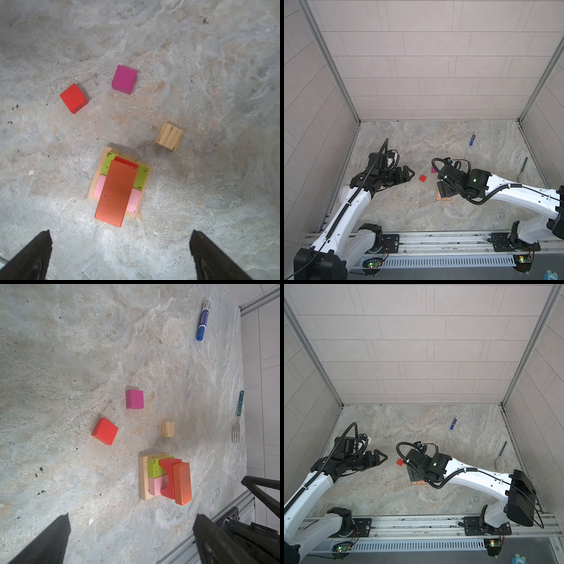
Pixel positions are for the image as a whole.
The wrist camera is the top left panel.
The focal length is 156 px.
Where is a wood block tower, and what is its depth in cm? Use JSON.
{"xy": [117, 191], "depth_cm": 16.3}
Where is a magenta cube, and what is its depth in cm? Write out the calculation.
Location: (124, 79)
Edges: (114, 76), (134, 83)
Size in the image = sqrt((134 - 114)^2 + (83 - 76)^2) = 21 px
Actual size: about 3.2 cm
Distance = focal length * actual size / size in the image = 156 * 3.2 / 21 = 23.8 cm
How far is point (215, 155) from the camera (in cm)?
23.2
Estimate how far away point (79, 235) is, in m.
0.24
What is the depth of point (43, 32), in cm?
26.1
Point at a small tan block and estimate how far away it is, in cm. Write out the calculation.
Location: (170, 136)
Edges: (165, 147), (174, 126)
Size in the image = sqrt((174 - 165)^2 + (147 - 126)^2) = 23 px
Actual size: about 3.1 cm
Distance = focal length * actual size / size in the image = 156 * 3.1 / 23 = 21.0 cm
